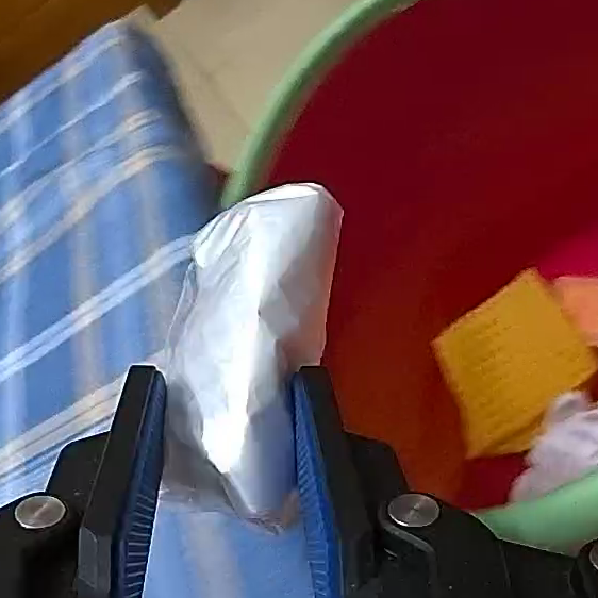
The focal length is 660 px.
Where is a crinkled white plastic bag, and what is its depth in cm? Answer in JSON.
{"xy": [259, 339], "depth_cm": 11.5}
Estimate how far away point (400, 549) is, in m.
0.072
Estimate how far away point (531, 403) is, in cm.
33.5
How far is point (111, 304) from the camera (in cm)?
25.6
